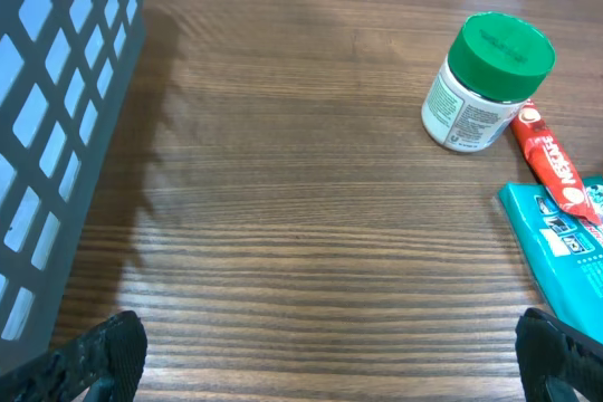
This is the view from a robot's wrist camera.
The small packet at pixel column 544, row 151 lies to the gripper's right.
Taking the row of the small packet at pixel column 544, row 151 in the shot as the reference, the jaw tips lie below it.
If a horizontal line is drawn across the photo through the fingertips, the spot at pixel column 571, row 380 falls below it.
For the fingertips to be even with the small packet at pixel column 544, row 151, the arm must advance 0.207 meters.
